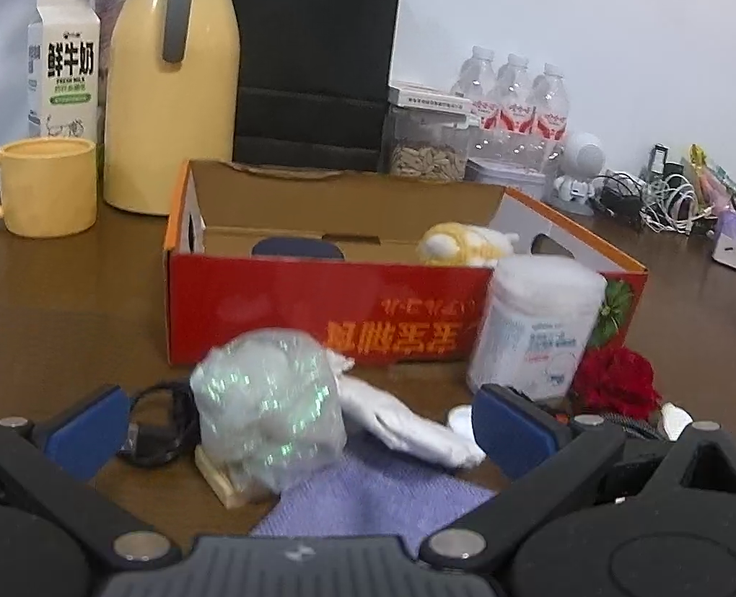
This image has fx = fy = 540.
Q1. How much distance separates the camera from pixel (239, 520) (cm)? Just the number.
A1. 20.3

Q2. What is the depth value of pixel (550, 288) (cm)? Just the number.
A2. 27.9

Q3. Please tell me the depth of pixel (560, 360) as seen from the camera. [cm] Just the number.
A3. 29.7

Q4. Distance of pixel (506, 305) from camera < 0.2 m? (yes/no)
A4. no

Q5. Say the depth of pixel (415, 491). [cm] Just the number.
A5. 22.6

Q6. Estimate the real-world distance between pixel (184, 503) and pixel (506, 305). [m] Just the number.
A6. 0.186

